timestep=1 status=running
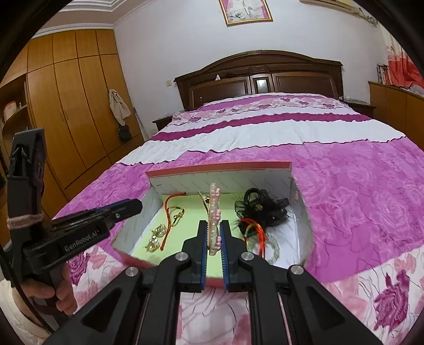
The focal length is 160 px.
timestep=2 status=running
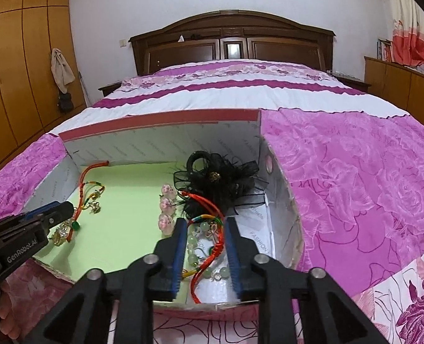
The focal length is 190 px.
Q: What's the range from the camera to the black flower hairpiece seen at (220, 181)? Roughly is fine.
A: about 16 centimetres
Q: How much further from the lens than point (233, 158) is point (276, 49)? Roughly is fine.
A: about 119 centimetres
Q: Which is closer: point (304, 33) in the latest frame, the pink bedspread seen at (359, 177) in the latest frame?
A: the pink bedspread seen at (359, 177) in the latest frame
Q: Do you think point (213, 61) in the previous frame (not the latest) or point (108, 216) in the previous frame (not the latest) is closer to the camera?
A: point (108, 216) in the previous frame (not the latest)
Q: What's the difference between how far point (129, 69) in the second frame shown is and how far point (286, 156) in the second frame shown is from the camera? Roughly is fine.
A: about 149 centimetres
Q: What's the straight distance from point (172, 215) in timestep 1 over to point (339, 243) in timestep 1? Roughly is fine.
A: about 29 centimetres
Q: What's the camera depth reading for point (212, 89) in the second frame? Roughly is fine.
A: about 66 centimetres
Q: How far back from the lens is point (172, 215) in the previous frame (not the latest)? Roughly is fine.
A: about 31 centimetres
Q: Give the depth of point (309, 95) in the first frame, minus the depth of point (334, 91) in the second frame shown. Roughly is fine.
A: 48 centimetres
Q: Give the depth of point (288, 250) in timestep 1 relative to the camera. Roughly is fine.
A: about 19 centimetres
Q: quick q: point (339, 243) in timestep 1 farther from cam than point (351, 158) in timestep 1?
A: no
